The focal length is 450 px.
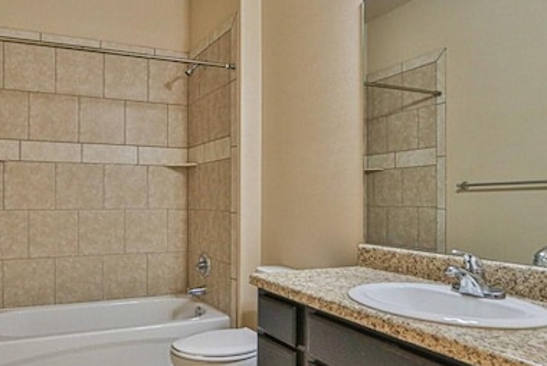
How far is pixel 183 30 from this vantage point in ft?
11.4

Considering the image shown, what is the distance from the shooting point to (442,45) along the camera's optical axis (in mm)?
1771

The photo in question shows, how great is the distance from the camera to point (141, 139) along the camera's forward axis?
328 centimetres

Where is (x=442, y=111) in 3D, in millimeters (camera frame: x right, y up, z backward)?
(603, 258, -1761)

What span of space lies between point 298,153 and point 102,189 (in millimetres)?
1549

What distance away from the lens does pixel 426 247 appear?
1792 mm

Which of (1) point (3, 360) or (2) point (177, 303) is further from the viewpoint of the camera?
(2) point (177, 303)

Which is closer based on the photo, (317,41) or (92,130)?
(317,41)

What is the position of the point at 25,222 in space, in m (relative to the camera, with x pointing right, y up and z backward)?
(-1.68, -0.27, -2.86)

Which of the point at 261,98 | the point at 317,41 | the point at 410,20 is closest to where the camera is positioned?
the point at 410,20

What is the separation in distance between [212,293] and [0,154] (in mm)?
1681

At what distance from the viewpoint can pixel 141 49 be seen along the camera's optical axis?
10.9 feet

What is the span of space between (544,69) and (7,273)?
302cm

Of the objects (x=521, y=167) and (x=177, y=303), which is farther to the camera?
(x=177, y=303)

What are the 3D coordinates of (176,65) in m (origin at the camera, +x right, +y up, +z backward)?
(-0.76, 0.90, -3.44)

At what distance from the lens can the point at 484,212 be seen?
5.31ft

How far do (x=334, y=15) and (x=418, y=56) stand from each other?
539 mm

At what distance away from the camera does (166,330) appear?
261 cm

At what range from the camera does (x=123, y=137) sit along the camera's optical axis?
322 cm

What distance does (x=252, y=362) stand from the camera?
201cm

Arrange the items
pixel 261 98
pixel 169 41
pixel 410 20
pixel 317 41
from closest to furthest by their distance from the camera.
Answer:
pixel 410 20
pixel 317 41
pixel 261 98
pixel 169 41

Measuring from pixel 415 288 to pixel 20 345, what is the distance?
6.41 feet

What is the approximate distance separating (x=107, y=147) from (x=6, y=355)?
60.1 inches
